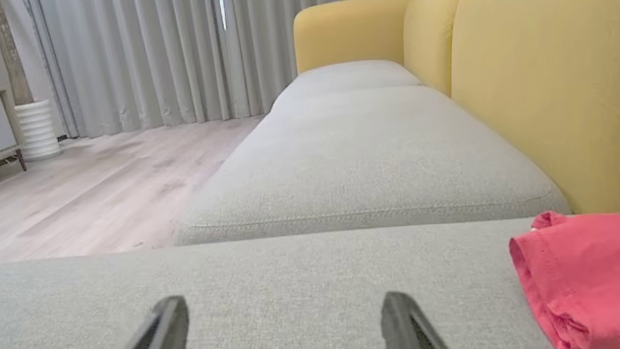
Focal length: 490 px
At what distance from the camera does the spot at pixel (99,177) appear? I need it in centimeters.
The depth of the spot at pixel (99,177) is 252.6cm.
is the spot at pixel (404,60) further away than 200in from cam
no
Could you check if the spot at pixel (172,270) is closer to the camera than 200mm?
no
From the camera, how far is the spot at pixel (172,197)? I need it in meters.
From the lens, the spot at pixel (172,197) is about 1.993m away.
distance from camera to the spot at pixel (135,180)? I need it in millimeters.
The range from the camera to the spot at pixel (135,180) is 2347mm.
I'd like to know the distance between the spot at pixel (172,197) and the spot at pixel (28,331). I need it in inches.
The straight-line distance between the spot at pixel (172,197) and the spot at pixel (28,331) is 67.0in.
